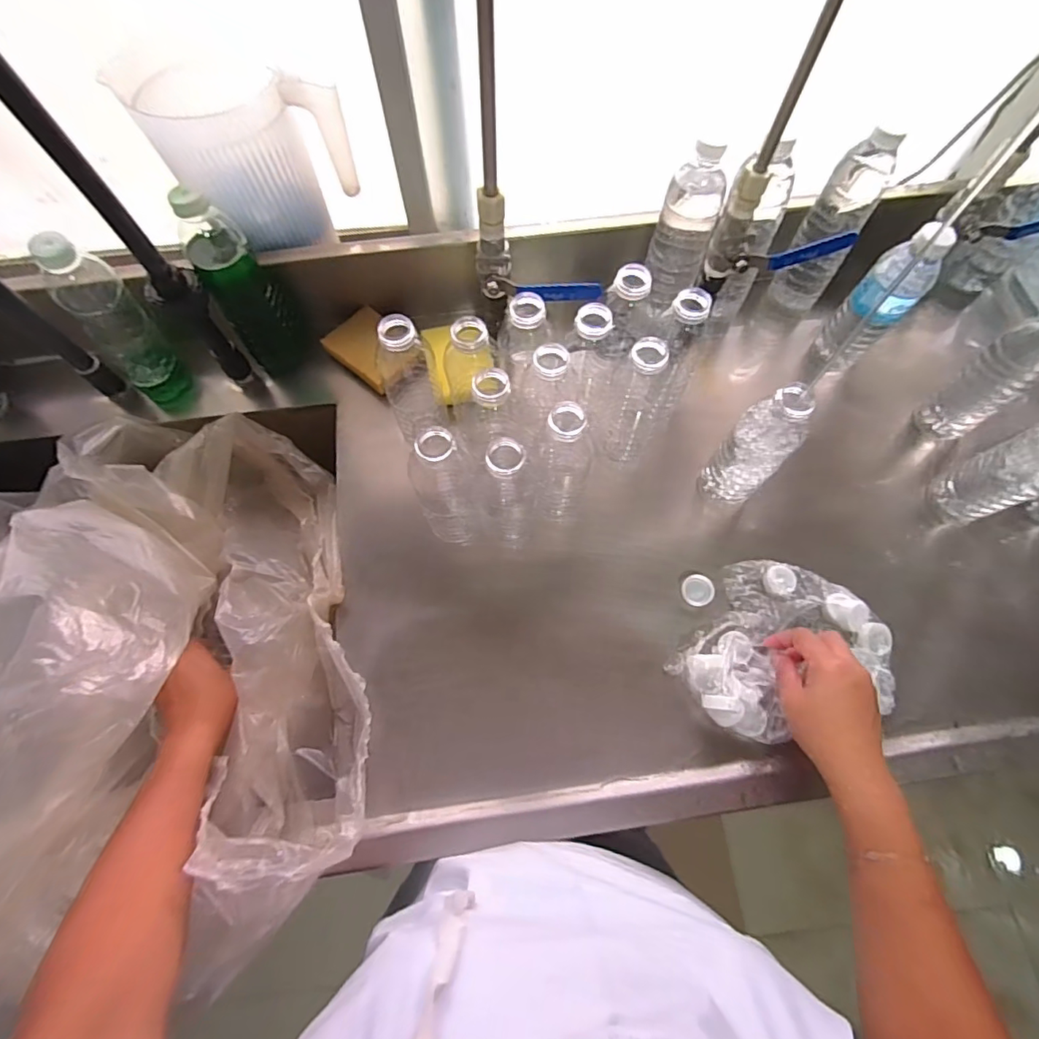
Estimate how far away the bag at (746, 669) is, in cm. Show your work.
Opposite edges: (666, 669), (892, 669)
Real size: about 21.8 cm
Apparent size = 892 - 666 = 226 px
Focal length: about 520 px
Depth = focal length * real size / apparent size = 520 * 21.8 / 226 = 50.2 cm
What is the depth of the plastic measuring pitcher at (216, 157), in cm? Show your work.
Opposite edges: (120, 50), (335, 242)
Real size: about 29.9 cm
Apparent size = sqrt((335 - 120)^2 + (242 - 50)^2) = 288 px
Depth = focal length * real size / apparent size = 520 * 29.9 / 288 = 54.0 cm
